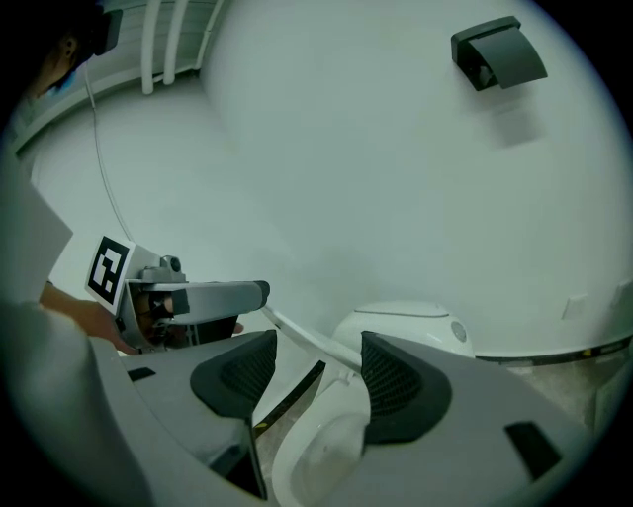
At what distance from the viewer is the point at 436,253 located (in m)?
0.411

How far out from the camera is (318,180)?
0.578 meters

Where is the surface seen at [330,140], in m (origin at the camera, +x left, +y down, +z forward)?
(-0.049, -0.391, 0.448)

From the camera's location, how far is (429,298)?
49.6cm

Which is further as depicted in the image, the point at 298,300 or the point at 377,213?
the point at 298,300

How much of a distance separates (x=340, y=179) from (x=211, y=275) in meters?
0.751

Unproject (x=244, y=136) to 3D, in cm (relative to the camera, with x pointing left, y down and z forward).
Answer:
(43.9, -70.8, 72.2)

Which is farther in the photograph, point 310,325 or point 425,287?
point 310,325

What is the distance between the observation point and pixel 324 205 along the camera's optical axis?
2.055 ft

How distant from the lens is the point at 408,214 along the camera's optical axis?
1.370 ft

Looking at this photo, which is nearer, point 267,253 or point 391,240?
point 391,240

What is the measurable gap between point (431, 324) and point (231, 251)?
882 millimetres

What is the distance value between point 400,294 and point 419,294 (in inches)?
3.46

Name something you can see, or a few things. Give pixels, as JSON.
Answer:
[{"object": "raised lid", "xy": [307, 342]}, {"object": "dark box", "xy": [498, 52]}]

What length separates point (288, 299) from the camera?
2.935 feet

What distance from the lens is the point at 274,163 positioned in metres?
0.692

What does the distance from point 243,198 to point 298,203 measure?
1.283 feet

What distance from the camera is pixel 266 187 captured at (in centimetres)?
84.3
